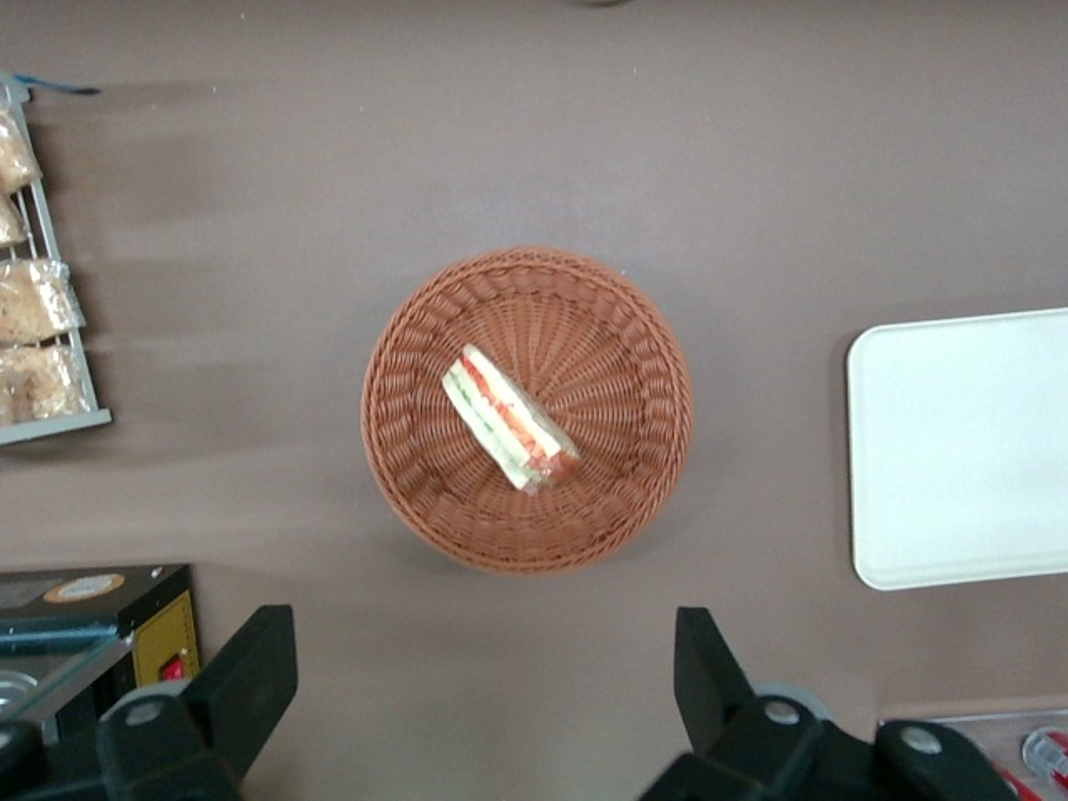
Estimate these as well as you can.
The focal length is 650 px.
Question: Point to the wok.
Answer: not visible

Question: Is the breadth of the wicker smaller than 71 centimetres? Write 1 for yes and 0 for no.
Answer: 1

